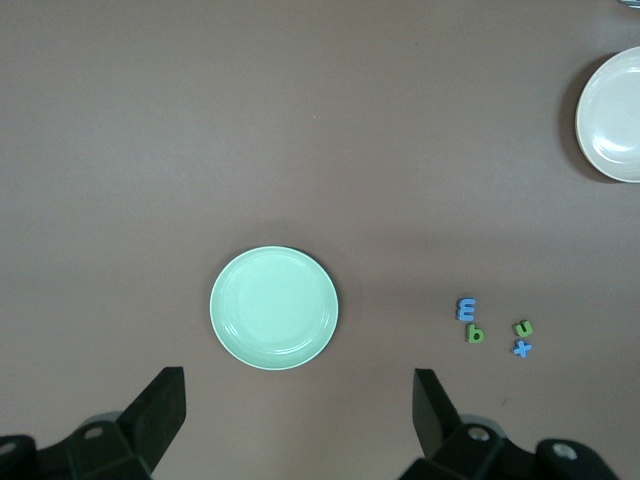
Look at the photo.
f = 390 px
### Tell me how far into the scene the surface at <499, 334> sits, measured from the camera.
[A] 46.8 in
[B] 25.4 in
B

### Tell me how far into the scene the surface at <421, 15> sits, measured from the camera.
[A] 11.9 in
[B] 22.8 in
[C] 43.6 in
B

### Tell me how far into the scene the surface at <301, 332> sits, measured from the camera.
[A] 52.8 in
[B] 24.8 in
B

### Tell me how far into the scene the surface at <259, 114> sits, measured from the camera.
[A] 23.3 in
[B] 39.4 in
A

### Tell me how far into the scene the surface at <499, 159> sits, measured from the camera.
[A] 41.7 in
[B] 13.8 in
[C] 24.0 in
C

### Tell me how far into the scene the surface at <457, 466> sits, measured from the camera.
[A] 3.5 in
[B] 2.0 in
A

